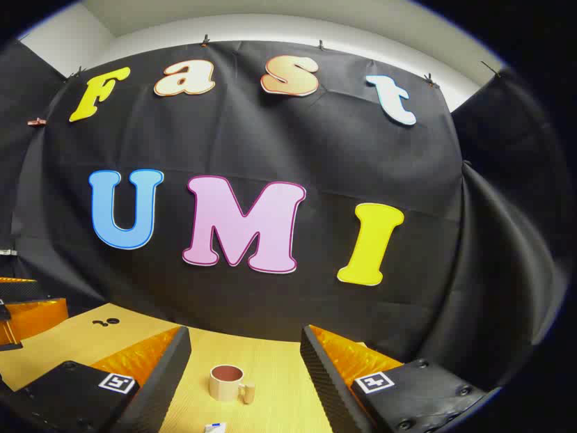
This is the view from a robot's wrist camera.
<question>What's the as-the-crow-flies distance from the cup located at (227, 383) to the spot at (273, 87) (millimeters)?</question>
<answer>roughly 935 mm</answer>
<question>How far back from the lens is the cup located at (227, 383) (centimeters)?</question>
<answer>roughly 31.4 cm</answer>
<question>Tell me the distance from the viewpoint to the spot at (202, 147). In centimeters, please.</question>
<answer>roughly 62.1 cm</answer>
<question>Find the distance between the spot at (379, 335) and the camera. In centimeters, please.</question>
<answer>roughly 71.0 cm</answer>
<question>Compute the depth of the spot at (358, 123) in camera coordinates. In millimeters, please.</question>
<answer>roughly 672 mm</answer>
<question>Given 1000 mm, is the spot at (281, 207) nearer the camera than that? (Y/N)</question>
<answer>Y</answer>
